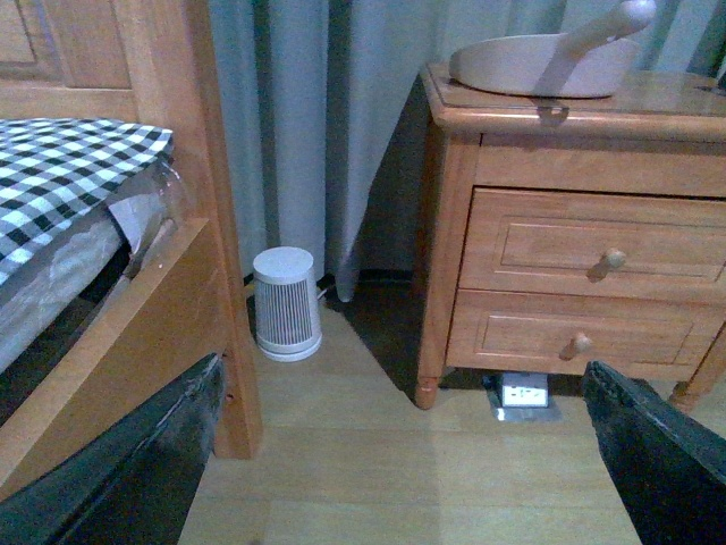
| the black-and-white checked sheet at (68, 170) camera range | 30.7 cm |
| fingertip-to-black-and-white checked sheet lateral offset | 20.9 cm to the left |
